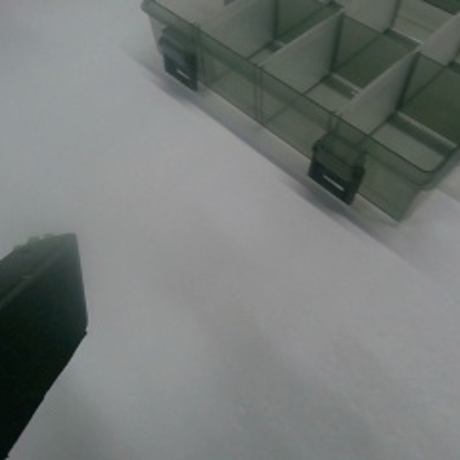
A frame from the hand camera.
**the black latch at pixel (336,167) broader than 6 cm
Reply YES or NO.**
NO

